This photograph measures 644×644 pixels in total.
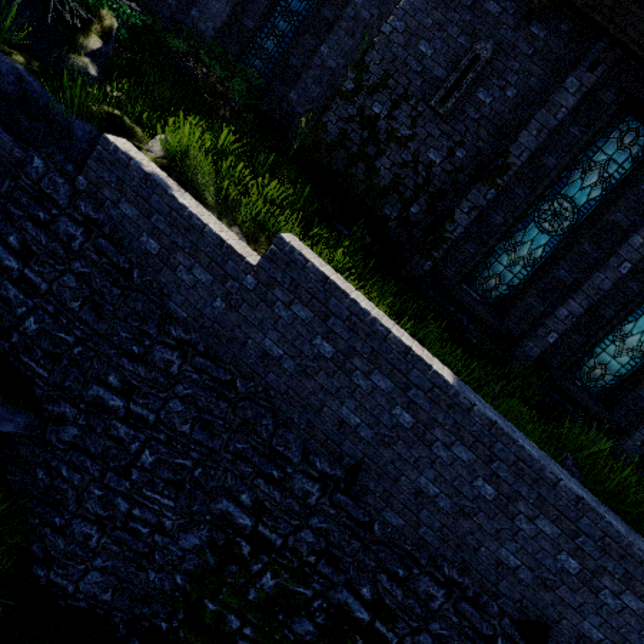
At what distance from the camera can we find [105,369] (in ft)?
24.1

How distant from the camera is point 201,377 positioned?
7097 millimetres

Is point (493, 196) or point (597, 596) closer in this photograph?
point (597, 596)

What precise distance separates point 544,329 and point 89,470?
894 cm

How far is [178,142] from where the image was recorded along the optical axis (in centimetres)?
847

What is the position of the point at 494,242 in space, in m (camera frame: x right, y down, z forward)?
(3.75, -1.71, 9.73)

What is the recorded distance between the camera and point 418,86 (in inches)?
383

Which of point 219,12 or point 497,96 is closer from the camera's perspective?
point 497,96

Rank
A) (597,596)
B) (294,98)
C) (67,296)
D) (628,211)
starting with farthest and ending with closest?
(294,98)
(628,211)
(67,296)
(597,596)

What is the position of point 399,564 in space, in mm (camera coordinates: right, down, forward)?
(1176, 3615, 6795)

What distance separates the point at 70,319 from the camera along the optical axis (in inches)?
290

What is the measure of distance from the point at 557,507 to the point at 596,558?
88cm

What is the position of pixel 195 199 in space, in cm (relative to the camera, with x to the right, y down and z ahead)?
(-206, -201, 761)

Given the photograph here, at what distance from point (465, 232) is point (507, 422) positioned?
15.8 ft

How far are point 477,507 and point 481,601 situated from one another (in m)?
1.47

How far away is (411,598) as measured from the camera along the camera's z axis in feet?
22.3

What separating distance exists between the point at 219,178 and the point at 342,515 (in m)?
5.78

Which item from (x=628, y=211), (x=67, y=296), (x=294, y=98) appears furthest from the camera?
(x=294, y=98)

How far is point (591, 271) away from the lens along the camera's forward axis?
30.5ft

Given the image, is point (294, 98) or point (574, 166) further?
point (294, 98)

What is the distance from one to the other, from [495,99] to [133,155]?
719 centimetres

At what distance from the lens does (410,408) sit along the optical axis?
6.38m

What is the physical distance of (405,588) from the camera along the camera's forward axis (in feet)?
22.3
